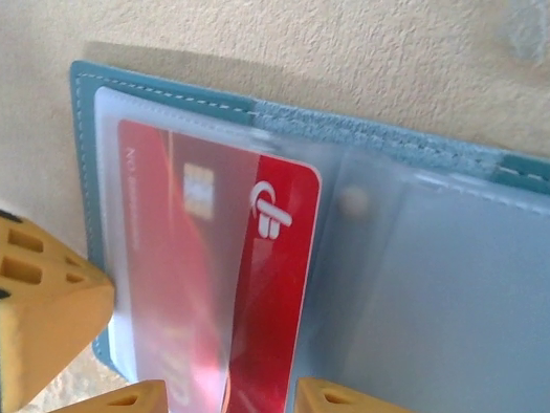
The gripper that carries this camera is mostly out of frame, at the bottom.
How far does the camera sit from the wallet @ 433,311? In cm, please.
7.6

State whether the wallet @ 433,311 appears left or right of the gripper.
right

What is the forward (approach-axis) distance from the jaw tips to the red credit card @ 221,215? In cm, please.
1.3

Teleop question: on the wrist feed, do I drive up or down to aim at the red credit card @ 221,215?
up

